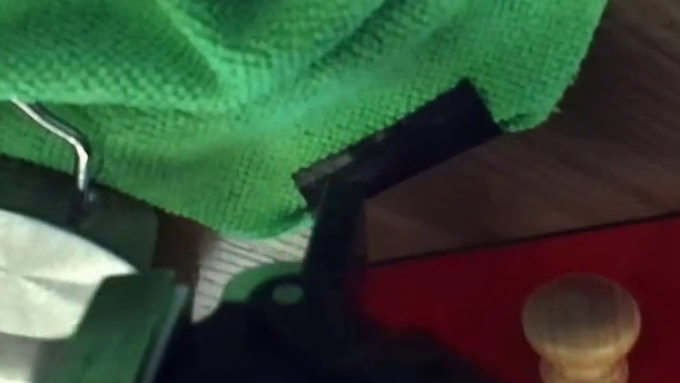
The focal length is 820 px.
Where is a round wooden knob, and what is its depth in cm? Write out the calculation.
Location: (581, 310)
Edges: (527, 338), (640, 324)
Size in pixels = √((640 - 527)² + (338 - 324)²) = 114 px
Real size ≈ 2.2 cm
Distance = focal length × real size / size in pixels = 820 × 2.2 / 114 = 15.8 cm
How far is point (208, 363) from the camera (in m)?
0.11
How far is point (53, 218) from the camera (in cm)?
16.4
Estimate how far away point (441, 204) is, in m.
0.21
